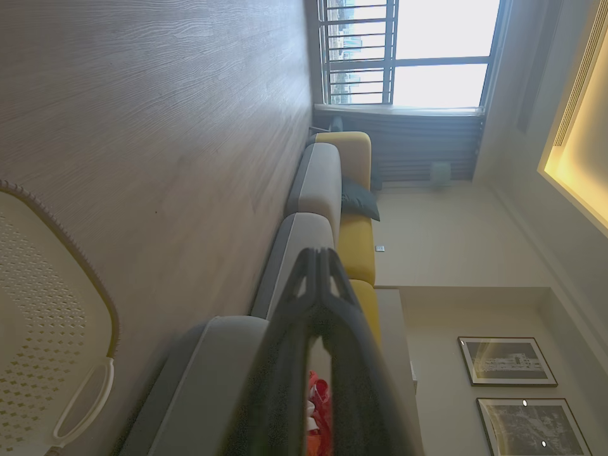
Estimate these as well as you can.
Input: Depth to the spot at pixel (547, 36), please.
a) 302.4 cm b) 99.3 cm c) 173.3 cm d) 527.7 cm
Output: a
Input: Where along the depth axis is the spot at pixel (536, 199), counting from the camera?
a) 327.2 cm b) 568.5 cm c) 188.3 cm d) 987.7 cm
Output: a
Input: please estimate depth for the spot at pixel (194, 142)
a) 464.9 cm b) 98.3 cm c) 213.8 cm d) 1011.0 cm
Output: b
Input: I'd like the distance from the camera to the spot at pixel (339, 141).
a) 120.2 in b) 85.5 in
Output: a
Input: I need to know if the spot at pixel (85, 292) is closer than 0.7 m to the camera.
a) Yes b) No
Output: a
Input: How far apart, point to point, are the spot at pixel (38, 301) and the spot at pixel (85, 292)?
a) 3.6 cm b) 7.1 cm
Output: b
